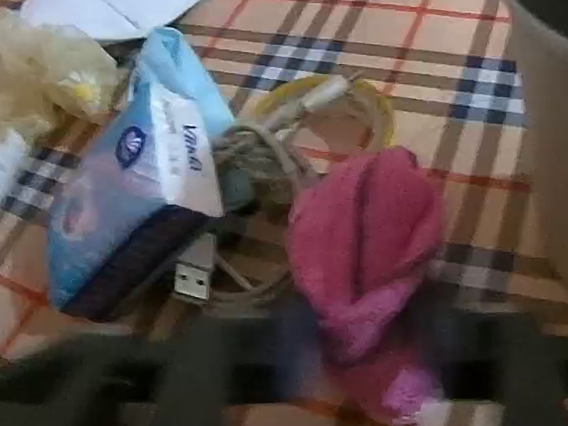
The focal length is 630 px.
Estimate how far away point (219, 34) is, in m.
0.313
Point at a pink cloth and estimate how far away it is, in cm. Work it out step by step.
Position in the image: (366, 229)
Endpoints: (294, 279), (420, 285)
Size in the image = sqrt((420 - 294)^2 + (285 - 279)^2) = 126 px
Real size ≈ 2.4 cm
Depth = focal length * real size / size in the image = 630 * 2.4 / 126 = 12.0 cm
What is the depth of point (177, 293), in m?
0.192
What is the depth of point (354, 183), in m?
0.125
